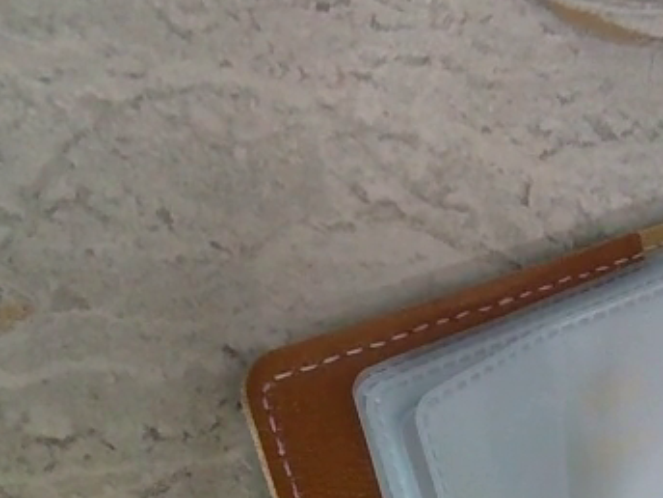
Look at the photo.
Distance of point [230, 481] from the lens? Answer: 9.5 cm
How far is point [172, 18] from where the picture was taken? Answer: 9.2 cm
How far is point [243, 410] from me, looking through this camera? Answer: 9.5 cm
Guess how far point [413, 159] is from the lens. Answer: 10.0 cm
